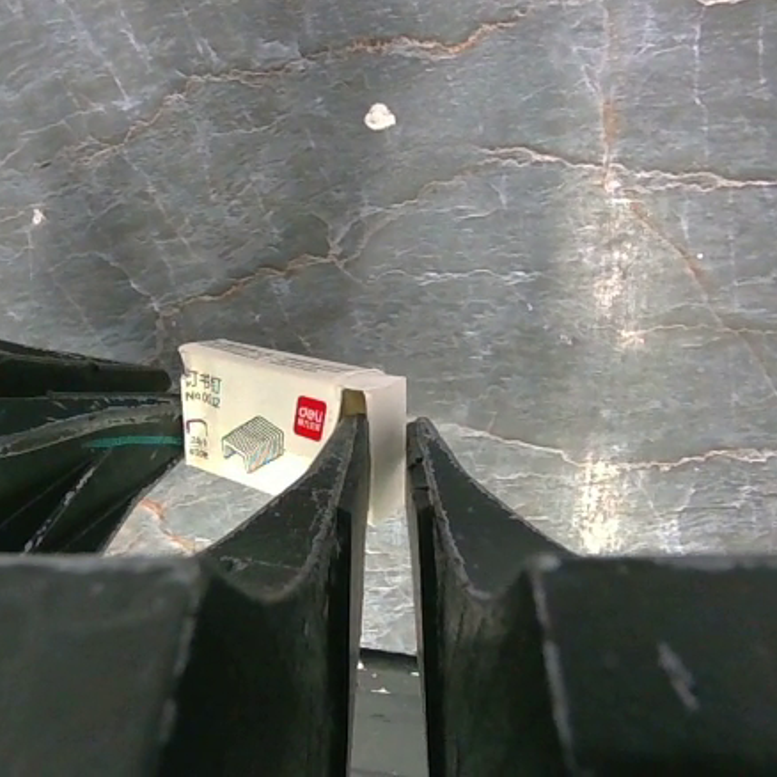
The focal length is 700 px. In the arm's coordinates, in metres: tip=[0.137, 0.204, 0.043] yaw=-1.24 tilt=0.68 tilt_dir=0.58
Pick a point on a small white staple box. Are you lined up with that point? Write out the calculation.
Small white staple box: pixel (274, 417)
Spot straight below the gripper: (384, 435)
Error right in the image ≈ -0.025 m
Error up in the image ≈ 0.003 m
Image right, in the arm's axes = (cos(yaw), sin(yaw)) = (cos(-1.24), sin(-1.24)) = (0.325, -0.946)
Image up, in the arm's axes = (-sin(yaw), cos(yaw)) = (0.946, 0.325)
Move = error right × image right + error up × image up = -0.025 × (0.325, -0.946) + 0.003 × (0.946, 0.325) = (-0.005, 0.025) m
Target = tip + move = (0.137, 0.204) + (-0.005, 0.025) = (0.132, 0.229) m
Length of the move = √((-0.005)² + 0.025²) = 0.025 m
Lined up (within 0.02 m)? 0.025 ≥ 0.02, so no
